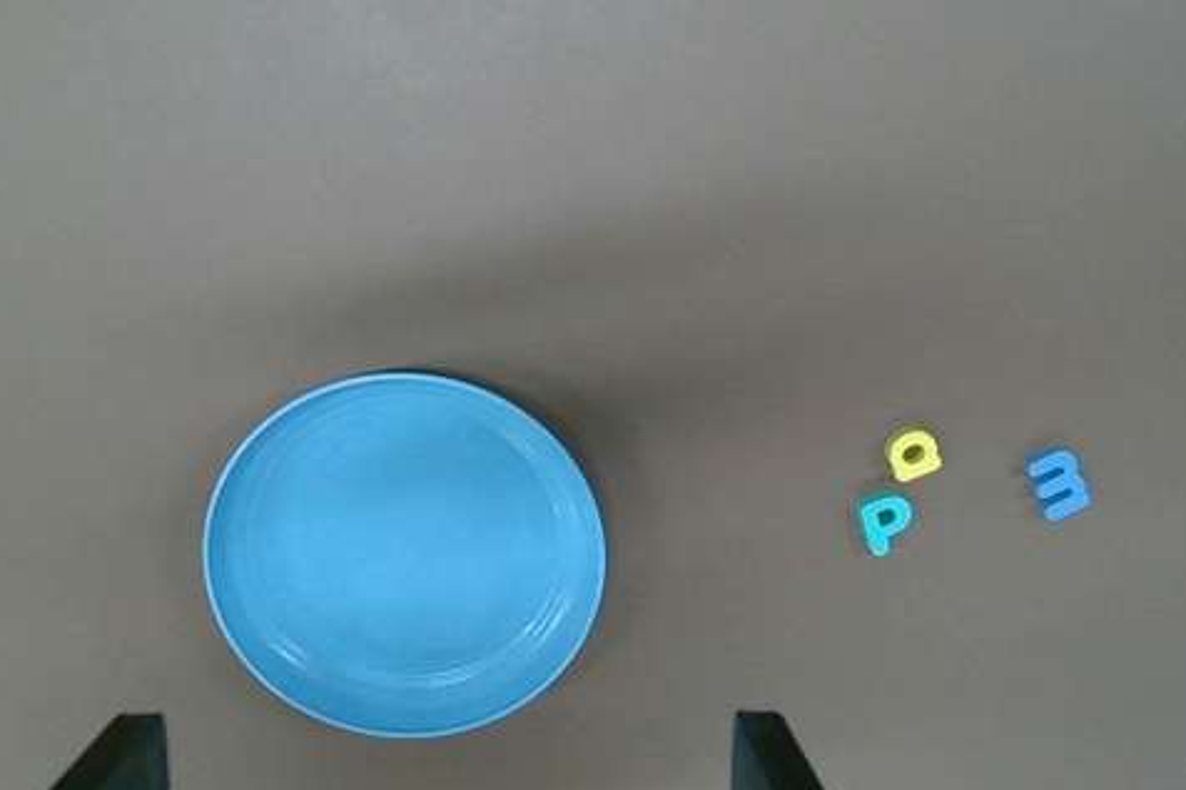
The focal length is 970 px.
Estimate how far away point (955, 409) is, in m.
0.485
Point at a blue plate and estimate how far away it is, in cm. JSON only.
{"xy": [409, 539], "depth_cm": 49.2}
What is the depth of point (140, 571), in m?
0.500
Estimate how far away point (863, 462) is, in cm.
49.2
